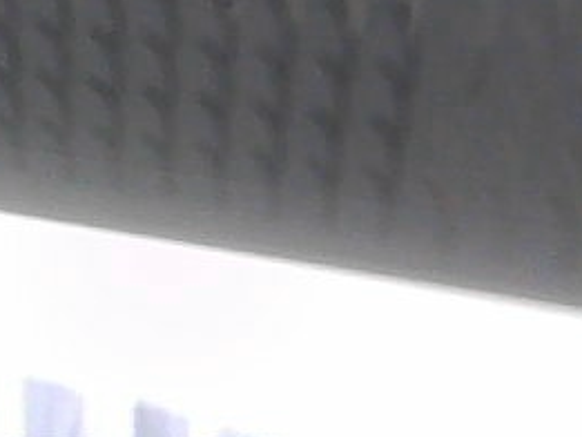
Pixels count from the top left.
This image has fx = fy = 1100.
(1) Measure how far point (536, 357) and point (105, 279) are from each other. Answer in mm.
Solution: approx 127 mm
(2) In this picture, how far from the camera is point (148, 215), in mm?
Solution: The camera is 339 mm from point (148, 215).
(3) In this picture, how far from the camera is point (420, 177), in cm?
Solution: It's 31.7 cm away.
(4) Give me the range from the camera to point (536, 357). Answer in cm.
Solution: 31.9 cm, roughly.
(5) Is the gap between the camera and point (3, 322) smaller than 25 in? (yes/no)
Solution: yes
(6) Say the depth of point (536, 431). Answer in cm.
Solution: Around 30.9 cm.
